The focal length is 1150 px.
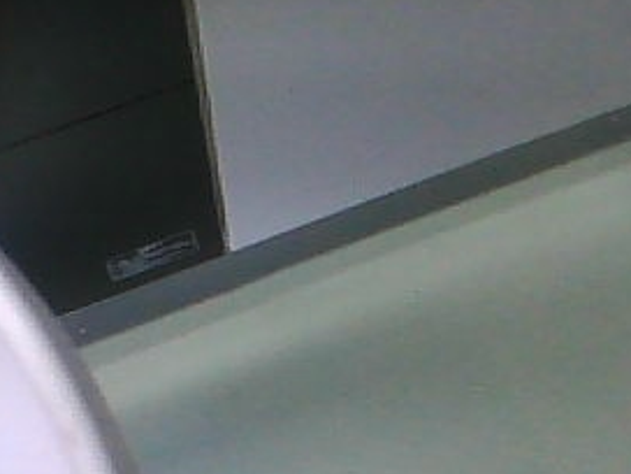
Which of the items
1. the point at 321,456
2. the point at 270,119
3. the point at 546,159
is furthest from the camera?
the point at 546,159

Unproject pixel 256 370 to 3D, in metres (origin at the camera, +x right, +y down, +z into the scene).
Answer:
(-0.062, 0.142, 1.214)

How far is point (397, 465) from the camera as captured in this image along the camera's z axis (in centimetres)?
117.8

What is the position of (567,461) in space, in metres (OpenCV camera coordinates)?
(0.246, 0.223, 1.185)

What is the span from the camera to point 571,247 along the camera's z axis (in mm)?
1280

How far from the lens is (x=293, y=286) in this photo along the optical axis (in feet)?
4.110

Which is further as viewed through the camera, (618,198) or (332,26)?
(618,198)

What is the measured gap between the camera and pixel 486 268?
1268mm

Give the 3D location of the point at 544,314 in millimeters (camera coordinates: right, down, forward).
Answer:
(235, 82, 1248)

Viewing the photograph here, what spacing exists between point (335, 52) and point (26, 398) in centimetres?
78.4

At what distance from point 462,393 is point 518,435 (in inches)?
2.64

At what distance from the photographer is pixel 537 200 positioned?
130.0 centimetres

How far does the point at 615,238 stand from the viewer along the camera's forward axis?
4.213 feet

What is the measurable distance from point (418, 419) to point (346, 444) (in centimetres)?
7.8

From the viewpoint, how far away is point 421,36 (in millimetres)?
924

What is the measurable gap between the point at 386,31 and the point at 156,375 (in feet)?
1.599

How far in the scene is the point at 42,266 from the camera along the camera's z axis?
100.0 centimetres

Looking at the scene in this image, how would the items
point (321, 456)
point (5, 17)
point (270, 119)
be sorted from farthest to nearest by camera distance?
point (321, 456) > point (270, 119) > point (5, 17)

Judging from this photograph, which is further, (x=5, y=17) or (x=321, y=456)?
(x=321, y=456)

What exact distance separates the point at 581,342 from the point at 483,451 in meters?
0.157

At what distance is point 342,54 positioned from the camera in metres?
0.901

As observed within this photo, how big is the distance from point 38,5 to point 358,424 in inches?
24.80

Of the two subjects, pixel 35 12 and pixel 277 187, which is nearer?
pixel 35 12
